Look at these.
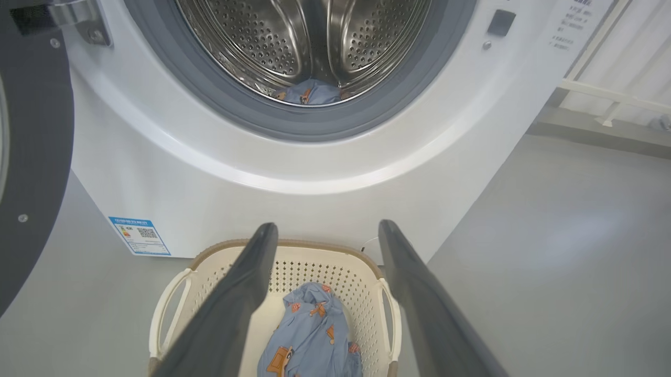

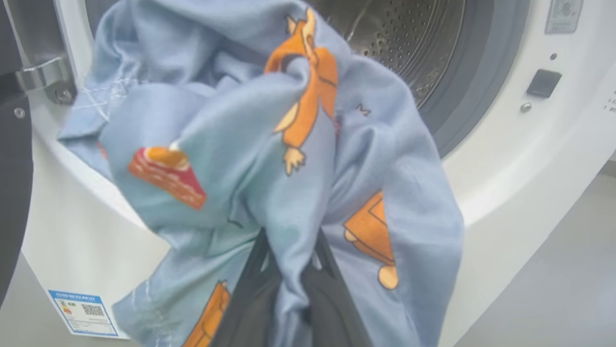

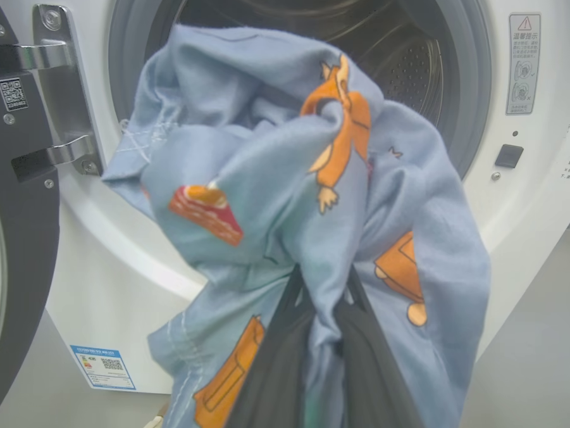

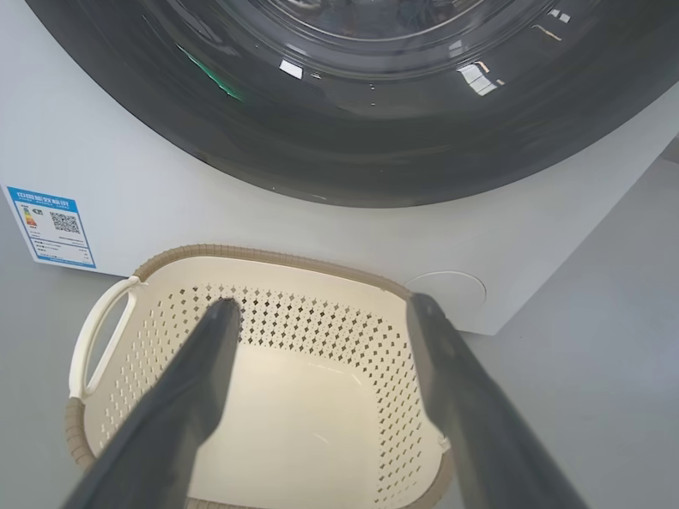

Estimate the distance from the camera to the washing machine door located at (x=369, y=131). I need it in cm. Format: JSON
{"value_cm": 30.3}
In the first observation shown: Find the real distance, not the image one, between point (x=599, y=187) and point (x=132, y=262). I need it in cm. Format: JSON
{"value_cm": 147.9}
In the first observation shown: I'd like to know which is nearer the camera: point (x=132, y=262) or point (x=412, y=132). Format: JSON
{"value": "point (x=412, y=132)"}
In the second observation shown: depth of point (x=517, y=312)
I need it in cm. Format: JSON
{"value_cm": 63.0}
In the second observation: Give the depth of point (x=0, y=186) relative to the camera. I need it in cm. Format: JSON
{"value_cm": 19.9}
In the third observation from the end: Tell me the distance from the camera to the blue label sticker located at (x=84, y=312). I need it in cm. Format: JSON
{"value_cm": 40.7}
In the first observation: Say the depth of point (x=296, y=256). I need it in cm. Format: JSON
{"value_cm": 41.3}
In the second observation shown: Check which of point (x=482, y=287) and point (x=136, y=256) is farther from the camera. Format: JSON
{"value": "point (x=482, y=287)"}
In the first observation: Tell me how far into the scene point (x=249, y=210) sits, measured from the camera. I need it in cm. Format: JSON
{"value_cm": 38.3}
